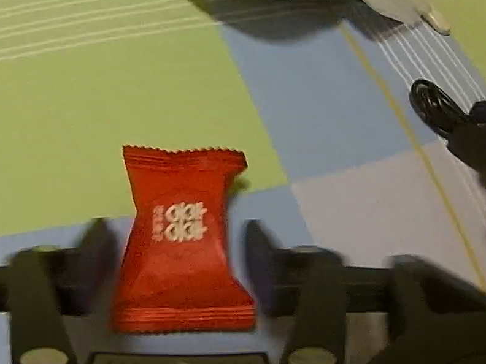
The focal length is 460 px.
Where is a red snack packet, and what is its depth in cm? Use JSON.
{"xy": [182, 236], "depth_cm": 14.3}
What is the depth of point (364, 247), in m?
0.17
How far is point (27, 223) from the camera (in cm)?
17.1
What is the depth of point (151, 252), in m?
0.14
